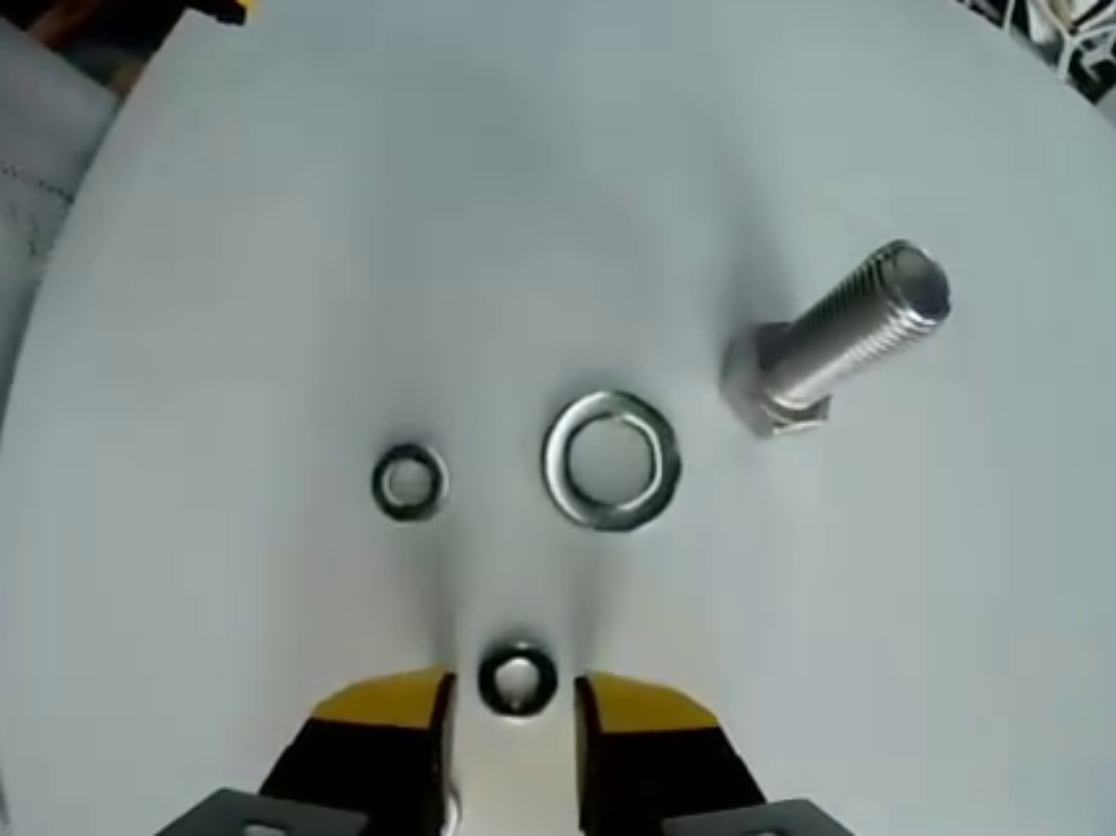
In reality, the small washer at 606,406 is 0.034 m wide.
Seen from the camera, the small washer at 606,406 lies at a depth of 0.135 m.
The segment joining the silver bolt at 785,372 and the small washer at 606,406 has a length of 0.045 m.
